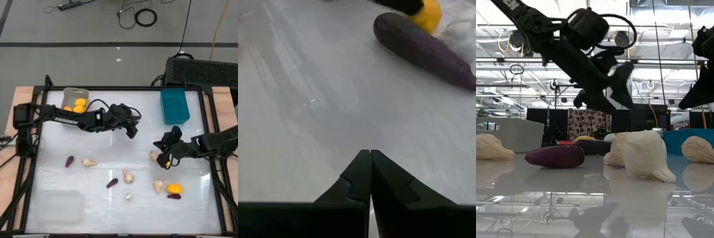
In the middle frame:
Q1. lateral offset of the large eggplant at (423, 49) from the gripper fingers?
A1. 7.6 cm to the right

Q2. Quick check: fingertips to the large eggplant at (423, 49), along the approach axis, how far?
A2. 17.3 cm

